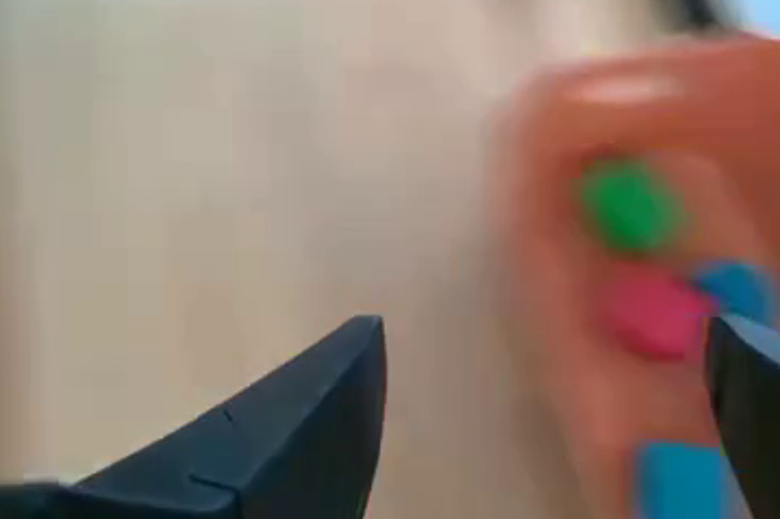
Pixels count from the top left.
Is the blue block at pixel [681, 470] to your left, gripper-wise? No.
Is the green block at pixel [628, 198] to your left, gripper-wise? No.
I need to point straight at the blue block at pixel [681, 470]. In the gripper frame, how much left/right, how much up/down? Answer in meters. 0.059 m to the right, then 0.120 m down.
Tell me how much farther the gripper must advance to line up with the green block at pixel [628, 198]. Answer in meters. 0.181 m.
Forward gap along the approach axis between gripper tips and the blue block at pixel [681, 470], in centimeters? 11.5 cm.
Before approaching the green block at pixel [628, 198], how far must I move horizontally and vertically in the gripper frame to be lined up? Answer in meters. 0.046 m to the right, then 0.037 m down.
